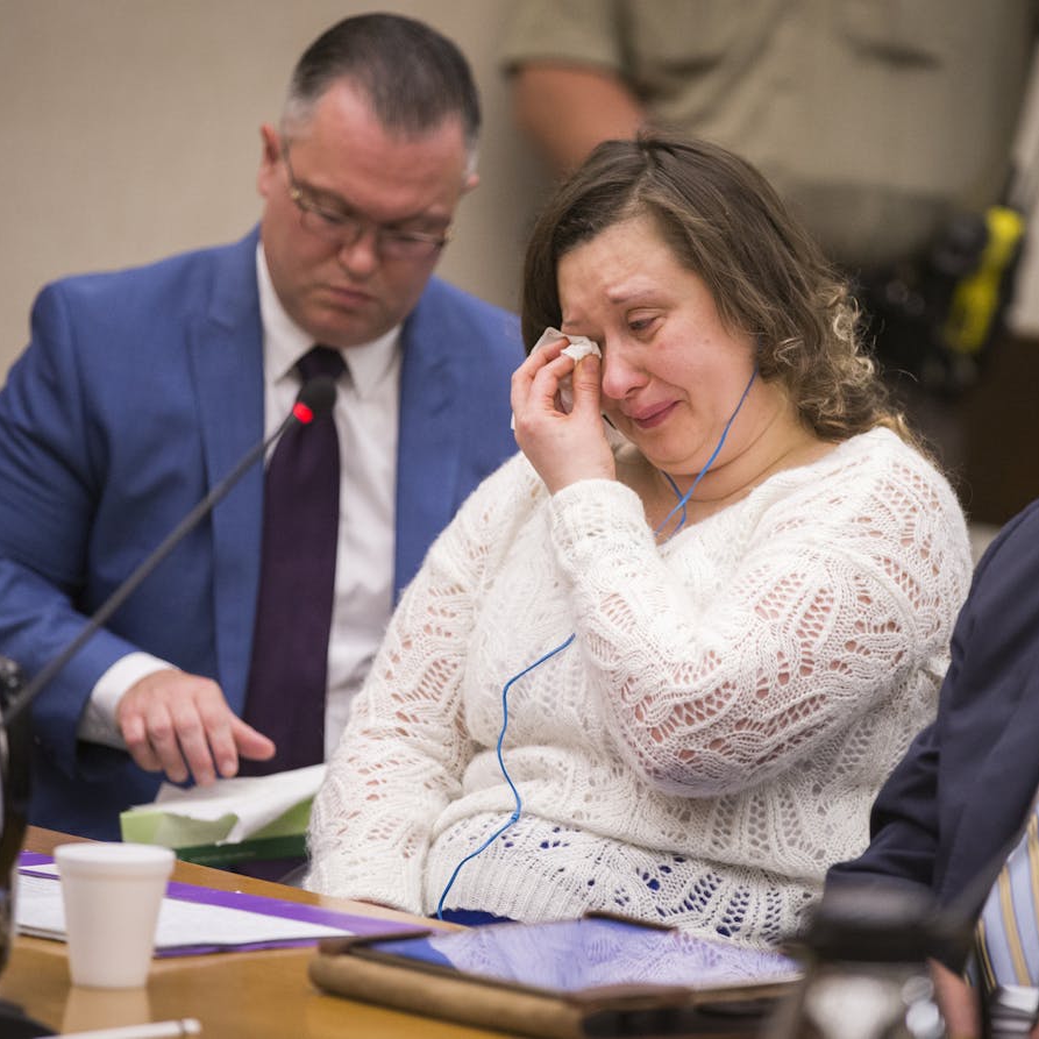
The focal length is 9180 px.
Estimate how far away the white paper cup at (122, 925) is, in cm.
528.6
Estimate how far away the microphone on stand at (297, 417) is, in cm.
554.5
